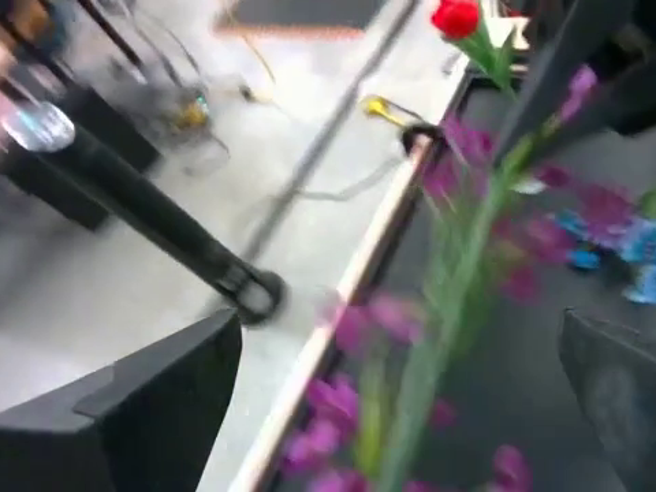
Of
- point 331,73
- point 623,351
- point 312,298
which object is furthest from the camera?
point 331,73

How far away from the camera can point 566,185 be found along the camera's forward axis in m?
0.59

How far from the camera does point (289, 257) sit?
1881 mm

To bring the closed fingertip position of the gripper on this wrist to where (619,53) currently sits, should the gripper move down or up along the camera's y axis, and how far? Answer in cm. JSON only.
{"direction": "up", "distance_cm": 10.2}

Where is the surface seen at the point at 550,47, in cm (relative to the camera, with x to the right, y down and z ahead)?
(9.2, -8.2, 17.6)

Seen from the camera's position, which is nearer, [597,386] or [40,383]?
[597,386]

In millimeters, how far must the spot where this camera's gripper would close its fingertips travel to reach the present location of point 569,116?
135

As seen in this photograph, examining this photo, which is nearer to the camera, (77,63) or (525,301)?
(525,301)

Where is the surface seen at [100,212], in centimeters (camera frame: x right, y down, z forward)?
(-124.1, -18.3, 252.0)

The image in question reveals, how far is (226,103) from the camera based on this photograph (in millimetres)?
2703

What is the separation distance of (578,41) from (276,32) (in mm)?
3058

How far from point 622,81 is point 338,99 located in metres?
2.23

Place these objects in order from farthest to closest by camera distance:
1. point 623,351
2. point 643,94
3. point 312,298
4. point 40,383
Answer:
1. point 40,383
2. point 312,298
3. point 643,94
4. point 623,351

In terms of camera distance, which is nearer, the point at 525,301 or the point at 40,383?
the point at 525,301

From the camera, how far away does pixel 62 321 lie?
224.6 cm

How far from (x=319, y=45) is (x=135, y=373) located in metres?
2.81

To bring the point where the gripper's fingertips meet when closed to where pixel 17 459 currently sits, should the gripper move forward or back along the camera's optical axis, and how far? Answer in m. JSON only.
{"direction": "back", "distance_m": 0.060}

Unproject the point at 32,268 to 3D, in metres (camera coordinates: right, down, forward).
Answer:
(-1.650, 0.127, 2.592)

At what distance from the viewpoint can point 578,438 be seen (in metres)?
0.44

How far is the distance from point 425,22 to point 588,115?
2.46m

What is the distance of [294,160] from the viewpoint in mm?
2186

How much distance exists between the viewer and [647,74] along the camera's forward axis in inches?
6.38

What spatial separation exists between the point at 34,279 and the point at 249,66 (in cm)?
174.0

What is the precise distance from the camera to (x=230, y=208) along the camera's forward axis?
2.20m

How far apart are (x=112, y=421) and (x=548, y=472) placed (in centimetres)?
50.0

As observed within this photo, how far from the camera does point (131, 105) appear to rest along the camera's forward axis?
9.756ft

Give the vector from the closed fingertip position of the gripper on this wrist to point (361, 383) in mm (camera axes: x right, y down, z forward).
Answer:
(26, 158, 464)
